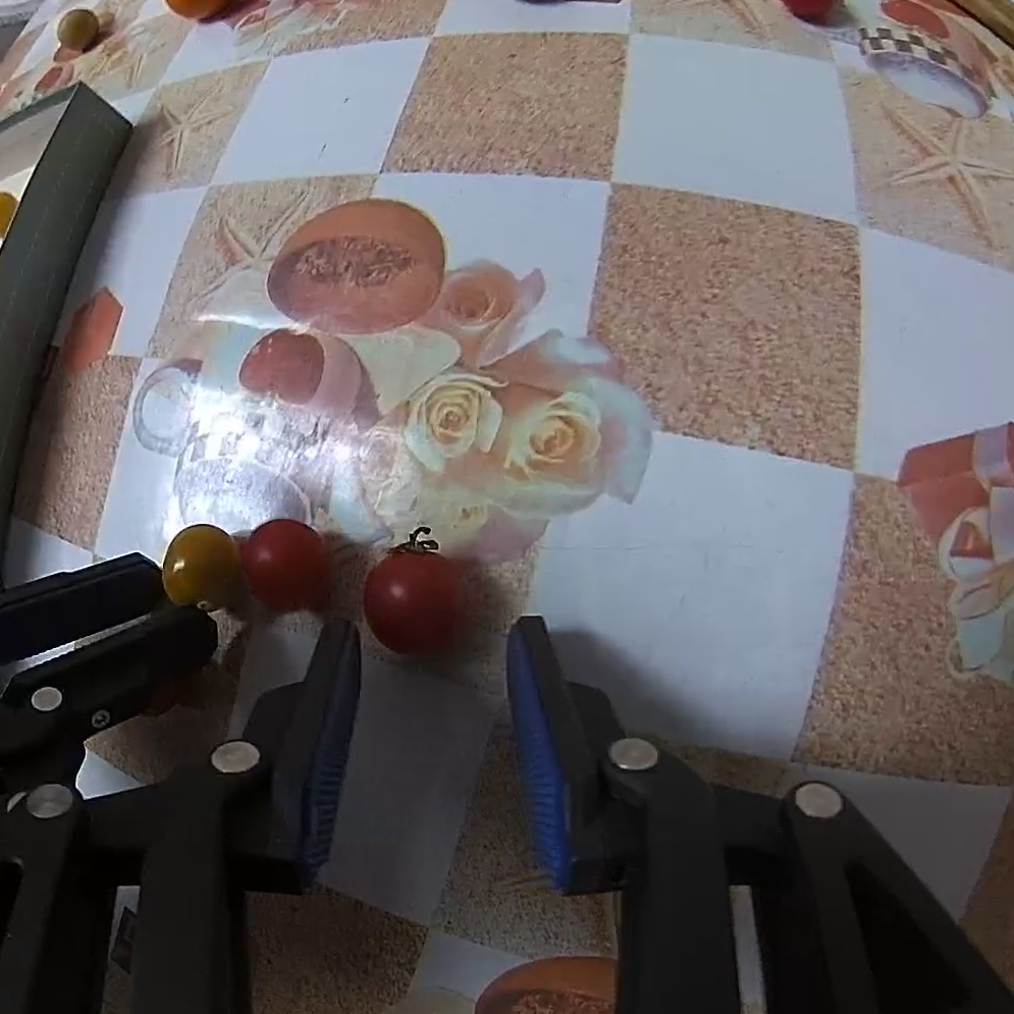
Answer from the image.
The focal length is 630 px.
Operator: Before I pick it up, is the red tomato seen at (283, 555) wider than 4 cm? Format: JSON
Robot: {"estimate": false}
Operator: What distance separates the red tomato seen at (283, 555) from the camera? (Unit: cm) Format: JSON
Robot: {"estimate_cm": 13.6}
